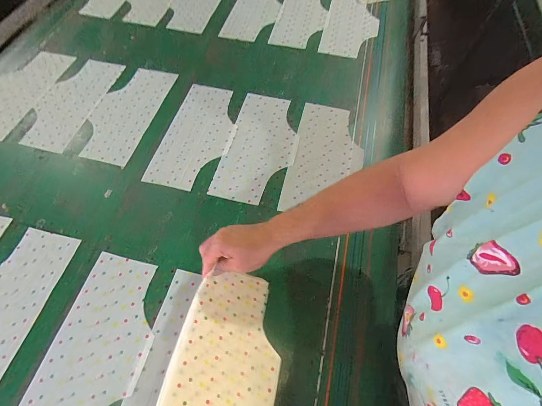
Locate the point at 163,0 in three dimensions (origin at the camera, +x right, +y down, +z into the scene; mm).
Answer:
(-368, -693, 956)

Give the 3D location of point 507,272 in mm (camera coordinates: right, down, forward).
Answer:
(205, 60, 243)

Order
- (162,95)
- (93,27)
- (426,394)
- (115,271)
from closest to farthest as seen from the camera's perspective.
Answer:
1. (426,394)
2. (115,271)
3. (162,95)
4. (93,27)

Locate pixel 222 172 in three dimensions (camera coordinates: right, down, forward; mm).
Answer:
(-114, -70, 651)

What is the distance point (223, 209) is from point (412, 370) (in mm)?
427

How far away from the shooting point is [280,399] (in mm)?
450

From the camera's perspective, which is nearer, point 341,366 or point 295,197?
point 341,366

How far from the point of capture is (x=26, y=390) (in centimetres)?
45.6

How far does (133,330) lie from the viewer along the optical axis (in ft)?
1.624

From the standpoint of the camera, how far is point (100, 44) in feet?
2.923

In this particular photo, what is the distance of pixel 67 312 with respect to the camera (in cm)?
51.2

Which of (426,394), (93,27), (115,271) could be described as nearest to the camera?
(426,394)

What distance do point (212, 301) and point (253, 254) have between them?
0.115 meters

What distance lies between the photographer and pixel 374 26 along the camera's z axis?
3.352 feet

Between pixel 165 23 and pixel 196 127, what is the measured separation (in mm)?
521

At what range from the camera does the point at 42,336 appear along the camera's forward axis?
494 mm

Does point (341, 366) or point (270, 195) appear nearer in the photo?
point (341, 366)

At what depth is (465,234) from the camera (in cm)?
29.6

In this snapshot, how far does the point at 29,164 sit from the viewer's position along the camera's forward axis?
666 millimetres

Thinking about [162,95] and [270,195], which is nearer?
[270,195]

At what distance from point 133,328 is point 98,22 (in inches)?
39.89

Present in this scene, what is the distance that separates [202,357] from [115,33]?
0.967 metres

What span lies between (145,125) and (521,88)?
28.85 inches
